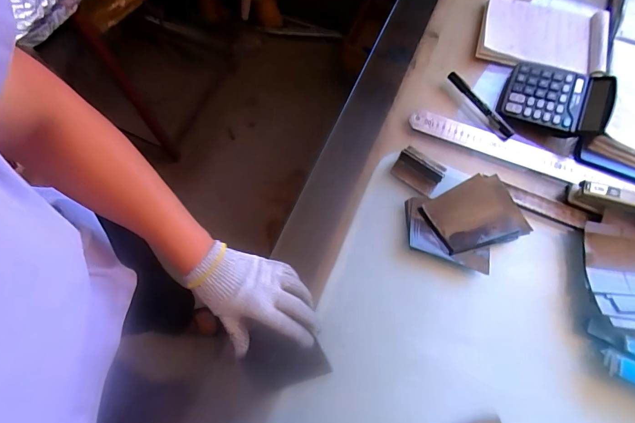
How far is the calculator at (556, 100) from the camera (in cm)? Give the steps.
Edges: (500, 93), (613, 111)
Real size ≈ 18.2 cm
Apparent size = √((613 - 500)² + (111 - 93)²) = 114 px
Focal length ≈ 360 px
Depth = focal length × real size / apparent size = 360 × 18.2 / 114 = 57.5 cm
